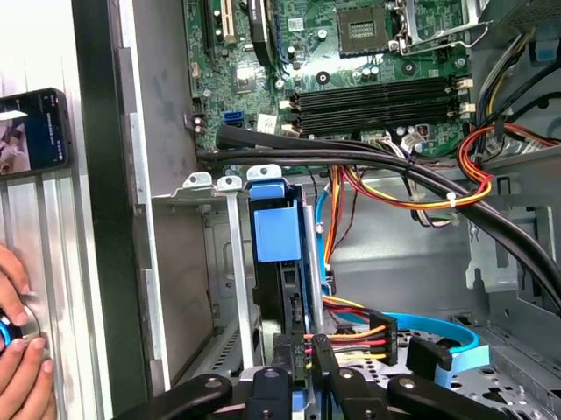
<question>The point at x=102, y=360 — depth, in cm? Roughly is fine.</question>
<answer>35 cm</answer>
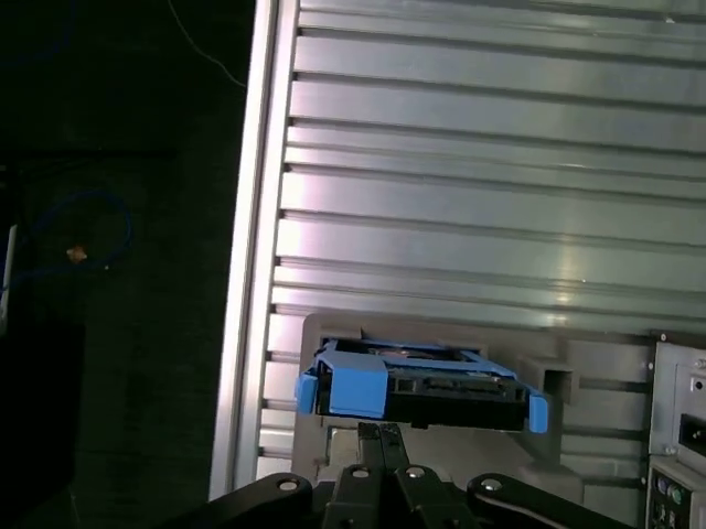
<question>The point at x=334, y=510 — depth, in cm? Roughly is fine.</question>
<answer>9 cm</answer>
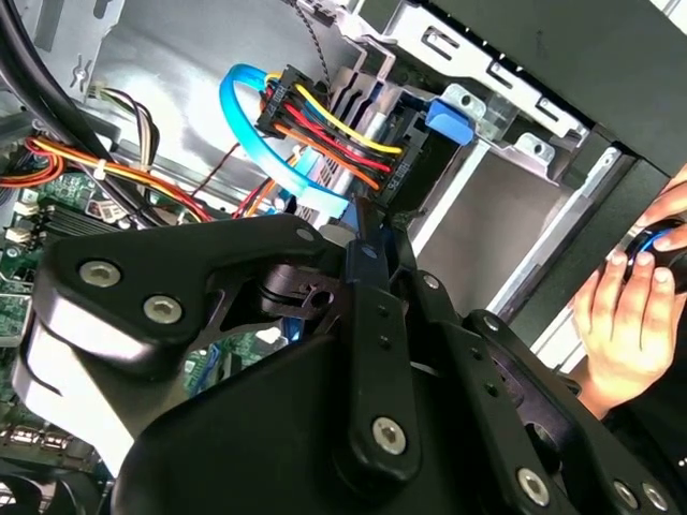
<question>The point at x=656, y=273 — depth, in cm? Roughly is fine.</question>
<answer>34 cm</answer>
